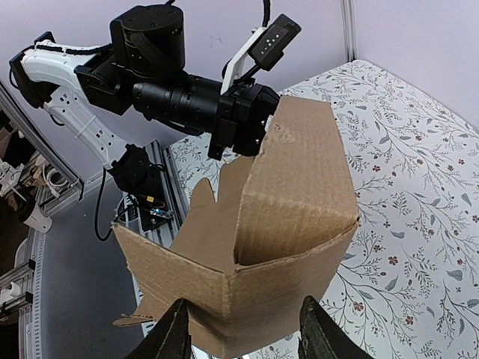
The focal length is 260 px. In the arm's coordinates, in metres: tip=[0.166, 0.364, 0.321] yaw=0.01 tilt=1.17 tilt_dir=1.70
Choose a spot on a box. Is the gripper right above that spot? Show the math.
Box: at (250, 252)
Where the gripper would land: (243, 309)
Offset right in the picture ≈ 0.004 m
Offset up in the picture ≈ 0.025 m
Picture right, in the arm's axes = (cos(yaw), sin(yaw)) = (cos(0.01), sin(0.01)) = (1.000, 0.010)
Picture up, in the arm's axes = (-sin(yaw), cos(yaw)) = (-0.010, 1.000)
Move = offset right * picture right + offset up * picture up = 0.004 * (1.000, 0.010) + 0.025 * (-0.010, 1.000) = (0.004, 0.025) m
Goal = tip + move = (0.166, 0.364) + (0.004, 0.025) = (0.170, 0.389) m
Distance to move = sqrt(0.004^2 + 0.025^2) = 0.025 m
Lined up (within 0.02 m)? 0.025 >= 0.02, so no
